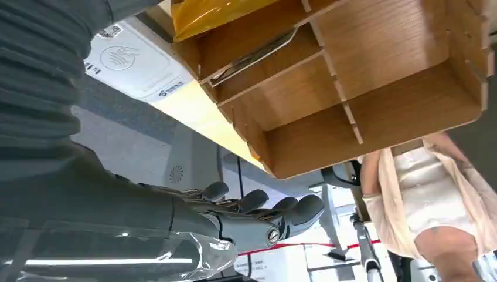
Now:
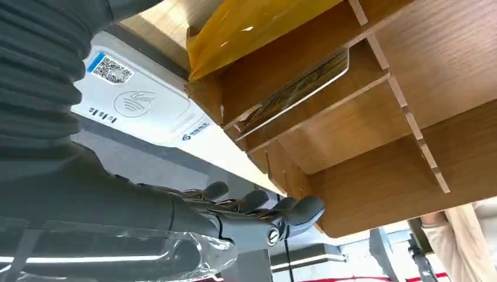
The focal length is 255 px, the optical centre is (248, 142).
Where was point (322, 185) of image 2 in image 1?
[275, 140]
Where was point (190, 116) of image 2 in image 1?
[168, 74]
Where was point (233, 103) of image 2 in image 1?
[208, 63]
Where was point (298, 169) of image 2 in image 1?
[257, 125]
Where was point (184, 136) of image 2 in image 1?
[161, 92]
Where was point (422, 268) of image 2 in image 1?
[360, 233]
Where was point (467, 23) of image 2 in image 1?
[383, 19]
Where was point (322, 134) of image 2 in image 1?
[278, 97]
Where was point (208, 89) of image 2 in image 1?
[189, 49]
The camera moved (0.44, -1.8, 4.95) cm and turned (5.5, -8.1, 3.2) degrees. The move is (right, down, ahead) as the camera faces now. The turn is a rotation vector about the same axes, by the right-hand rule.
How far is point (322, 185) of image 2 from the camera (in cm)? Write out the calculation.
In image 1: (275, 140)
Lens distortion: small
Corrected for the turn = (275, 140) rotated by (-5.5, 8.1, -3.2) degrees = (313, 162)
Shift in y = 162 - 185 = -23 px
Pixels from centre = 162 - 142 = 20 px
Depth = (focal length · move down - pixels from centre · move ahead) / shift = (255 · (-1.8) - 20 · 4.95) / (-23) = (-459 - 99) / (-23) = -558 / (-23) = 24.3 cm
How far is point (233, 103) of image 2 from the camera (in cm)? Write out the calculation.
In image 1: (208, 63)
Lens distortion: small
Corrected for the turn = (208, 63) rotated by (-5.5, 8.1, -3.2) degrees = (241, 91)
Shift in y = 91 - 103 = -12 px
Pixels from centre = 91 - 142 = -51 px
Depth = (focal length · move down - pixels from centre · move ahead) / shift = (255 · (-1.8) - (-51) · 4.95) / (-12) = (-459 - (-252.45)) / (-12) = -206.55 / (-12) = 17.2 cm
